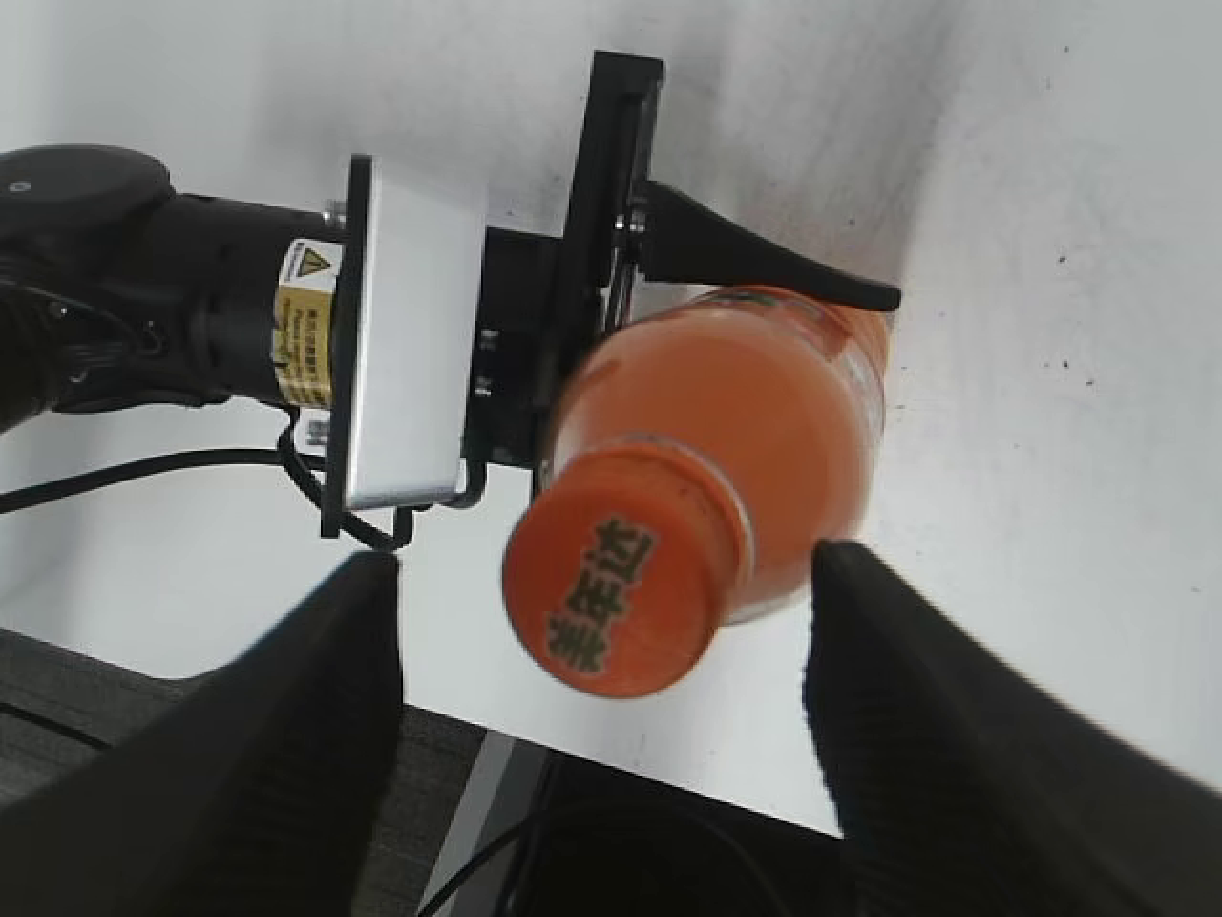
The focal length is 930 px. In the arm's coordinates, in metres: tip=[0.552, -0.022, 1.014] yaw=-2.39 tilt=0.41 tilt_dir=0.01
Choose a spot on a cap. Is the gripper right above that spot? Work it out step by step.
Cap: pixel (615, 595)
Spot straight below the gripper: (606, 620)
Offset right in the picture: about 0.002 m
Offset up in the picture: about 0.005 m
Picture right, in the arm's axes = (cos(yaw), sin(yaw)) = (cos(-2.39), sin(-2.39)) = (-0.731, -0.683)
Picture up, in the arm's axes = (-sin(yaw), cos(yaw)) = (0.683, -0.731)
Move = offset right * picture right + offset up * picture up = 0.002 * (-0.731, -0.683) + 0.005 * (0.683, -0.731) = (0.002, -0.005) m
Target = tip + move = (0.552, -0.022) + (0.002, -0.005) = (0.554, -0.027) m
Distance to move = sqrt(0.002^2 + (-0.005)^2) = 0.005 m
Lined up (within 0.02 m)? 0.005 < 0.02, so yes
